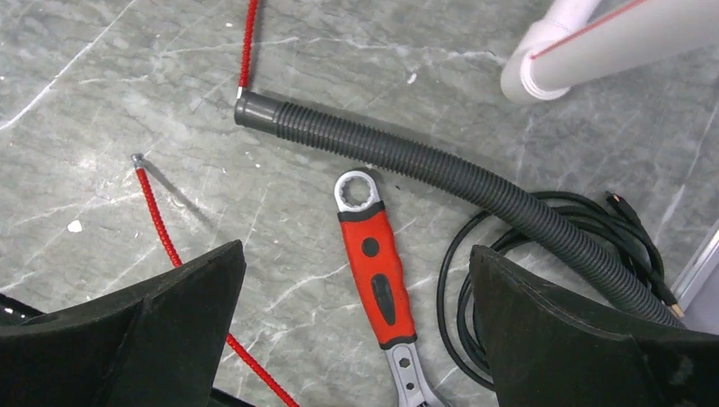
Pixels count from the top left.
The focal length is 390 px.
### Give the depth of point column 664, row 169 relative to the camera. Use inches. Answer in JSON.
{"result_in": 11.0}

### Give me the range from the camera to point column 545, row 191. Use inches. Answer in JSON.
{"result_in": 11.0}

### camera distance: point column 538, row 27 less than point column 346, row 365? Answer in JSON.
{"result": true}

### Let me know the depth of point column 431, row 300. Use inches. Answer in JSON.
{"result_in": 11.6}

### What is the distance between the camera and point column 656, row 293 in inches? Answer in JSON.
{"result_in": 11.0}

